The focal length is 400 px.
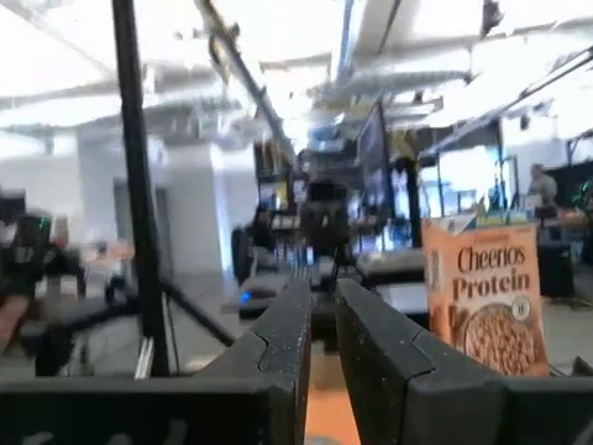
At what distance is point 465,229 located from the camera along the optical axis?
63.8 cm

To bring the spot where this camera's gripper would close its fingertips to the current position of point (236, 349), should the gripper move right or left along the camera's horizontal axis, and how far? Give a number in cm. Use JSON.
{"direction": "left", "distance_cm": 1.9}

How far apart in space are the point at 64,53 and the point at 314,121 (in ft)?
9.523

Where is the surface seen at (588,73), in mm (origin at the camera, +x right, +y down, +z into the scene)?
(3420, -1743, 4719)

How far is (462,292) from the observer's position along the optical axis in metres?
0.637

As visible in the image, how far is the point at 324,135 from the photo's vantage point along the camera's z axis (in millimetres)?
5314

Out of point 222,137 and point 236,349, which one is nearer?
point 236,349

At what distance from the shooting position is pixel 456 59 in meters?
4.911

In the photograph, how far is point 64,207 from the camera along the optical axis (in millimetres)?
4125

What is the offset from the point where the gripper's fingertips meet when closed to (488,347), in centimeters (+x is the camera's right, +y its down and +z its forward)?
(30.0, 18.3, 53.6)

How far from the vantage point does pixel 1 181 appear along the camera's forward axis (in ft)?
13.054

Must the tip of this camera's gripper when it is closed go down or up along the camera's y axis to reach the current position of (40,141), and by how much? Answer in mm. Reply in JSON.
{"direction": "up", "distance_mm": 879}

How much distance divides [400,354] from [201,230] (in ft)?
17.274

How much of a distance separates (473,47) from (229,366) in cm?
571.8

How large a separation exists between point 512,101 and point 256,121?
125.48 inches

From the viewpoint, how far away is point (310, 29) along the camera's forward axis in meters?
4.205

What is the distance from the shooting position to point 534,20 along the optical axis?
433.9 cm

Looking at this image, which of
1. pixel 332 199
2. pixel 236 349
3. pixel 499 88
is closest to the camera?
pixel 236 349

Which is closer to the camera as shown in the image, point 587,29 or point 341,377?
point 341,377

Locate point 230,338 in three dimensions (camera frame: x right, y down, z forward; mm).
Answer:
(-127, 221, 764)

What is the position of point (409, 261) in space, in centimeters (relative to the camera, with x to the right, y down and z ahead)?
(36.4, 12.6, 130.0)

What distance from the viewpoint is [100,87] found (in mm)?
4408

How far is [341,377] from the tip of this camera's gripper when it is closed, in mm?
679

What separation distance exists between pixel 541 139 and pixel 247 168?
3.647m

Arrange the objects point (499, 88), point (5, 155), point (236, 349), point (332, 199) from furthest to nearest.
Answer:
1. point (499, 88)
2. point (5, 155)
3. point (332, 199)
4. point (236, 349)

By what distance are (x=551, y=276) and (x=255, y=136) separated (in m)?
3.748

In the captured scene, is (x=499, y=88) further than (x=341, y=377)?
Yes
